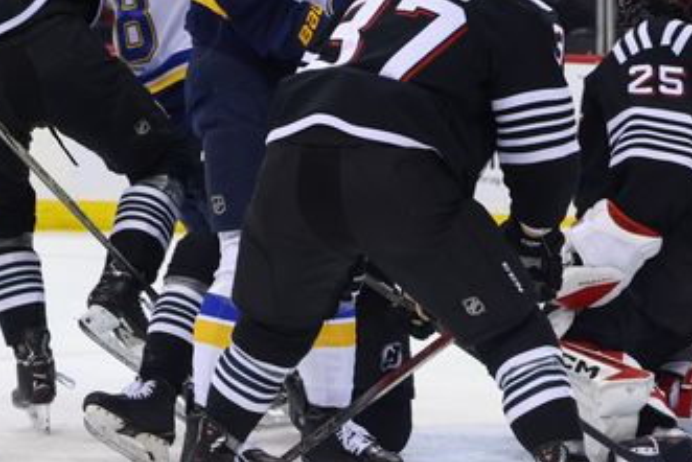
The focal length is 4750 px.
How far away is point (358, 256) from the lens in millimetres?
7338

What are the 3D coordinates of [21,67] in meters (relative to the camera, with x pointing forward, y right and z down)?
(9.27, -0.63, -0.32)

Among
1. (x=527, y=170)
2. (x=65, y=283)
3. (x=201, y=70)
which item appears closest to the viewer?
(x=527, y=170)

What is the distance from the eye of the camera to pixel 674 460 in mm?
8816

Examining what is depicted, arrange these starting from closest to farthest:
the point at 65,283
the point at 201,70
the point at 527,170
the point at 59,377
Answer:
the point at 527,170 < the point at 201,70 < the point at 59,377 < the point at 65,283

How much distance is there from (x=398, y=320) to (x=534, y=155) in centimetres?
166

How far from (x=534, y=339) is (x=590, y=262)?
1.98 meters

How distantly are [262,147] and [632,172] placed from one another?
82 cm

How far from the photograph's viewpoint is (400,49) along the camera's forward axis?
23.4 feet

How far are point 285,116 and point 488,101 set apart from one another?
34 centimetres

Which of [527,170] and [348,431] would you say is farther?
[348,431]

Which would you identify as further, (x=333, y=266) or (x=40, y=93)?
(x=40, y=93)

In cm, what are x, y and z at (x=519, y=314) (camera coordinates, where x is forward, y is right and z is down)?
(707, 26, 12)

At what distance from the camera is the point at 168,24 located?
33.1ft

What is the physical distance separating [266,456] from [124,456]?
3.15 feet

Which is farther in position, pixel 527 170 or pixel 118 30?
pixel 118 30

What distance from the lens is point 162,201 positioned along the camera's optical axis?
9.70 metres

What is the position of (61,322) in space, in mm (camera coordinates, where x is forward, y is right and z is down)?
(13131, -786, 254)

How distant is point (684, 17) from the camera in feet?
30.4

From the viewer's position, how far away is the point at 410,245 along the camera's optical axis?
7065mm

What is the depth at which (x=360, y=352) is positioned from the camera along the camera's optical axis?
9.02 metres

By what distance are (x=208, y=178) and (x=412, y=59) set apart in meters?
1.58

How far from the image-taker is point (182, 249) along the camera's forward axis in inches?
360
